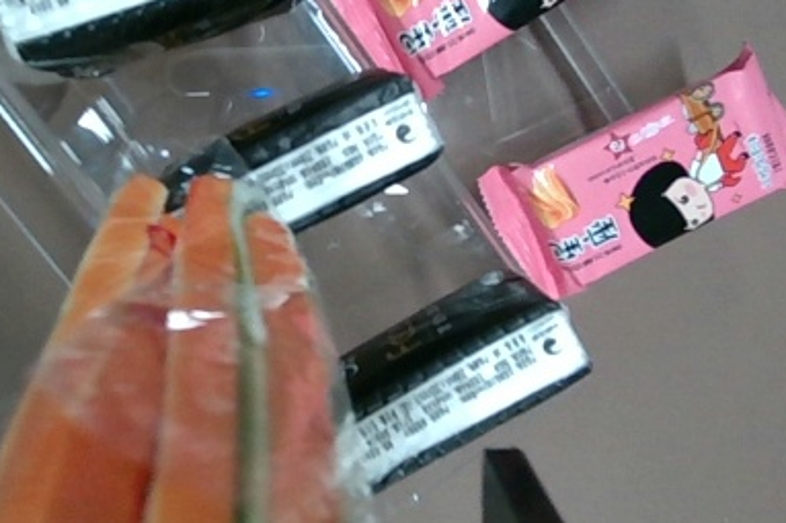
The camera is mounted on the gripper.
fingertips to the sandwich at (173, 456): 49 mm.
